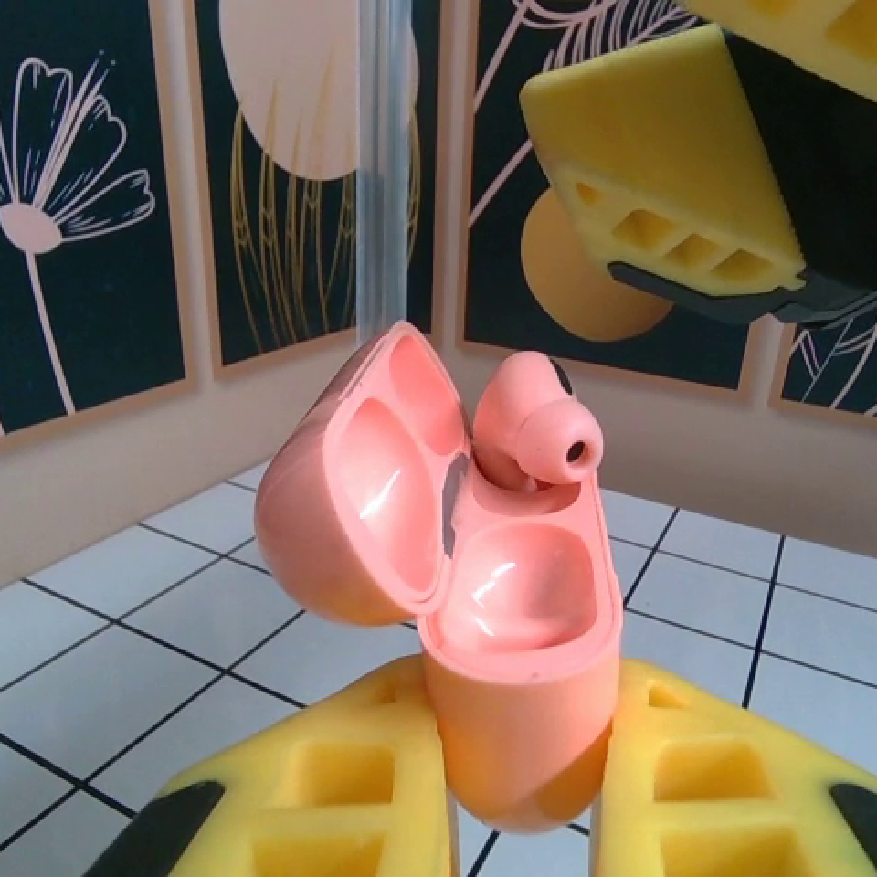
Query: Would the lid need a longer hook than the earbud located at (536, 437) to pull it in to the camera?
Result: No
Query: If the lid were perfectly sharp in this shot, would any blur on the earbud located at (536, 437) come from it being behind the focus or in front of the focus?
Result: Behind the focus
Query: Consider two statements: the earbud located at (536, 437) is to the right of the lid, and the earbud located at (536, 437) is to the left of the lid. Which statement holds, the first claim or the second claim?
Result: The first claim
